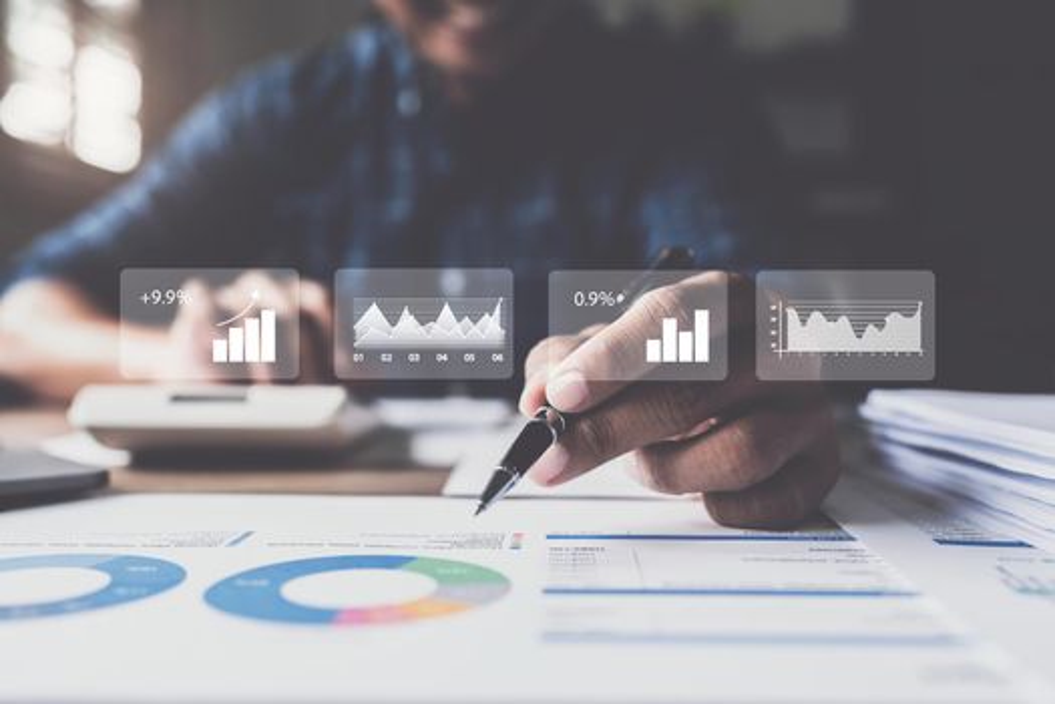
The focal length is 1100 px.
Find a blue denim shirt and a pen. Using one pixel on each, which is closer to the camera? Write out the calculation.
Blue denim shirt: at (443, 169), depth ~ 87.9 cm
Pen: at (553, 417), depth ~ 33.4 cm
Compare the depths: 33.4 < 87.9
Closer to the camera: pen
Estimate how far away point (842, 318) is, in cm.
40.6
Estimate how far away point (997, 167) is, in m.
1.13
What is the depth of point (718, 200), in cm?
77.8
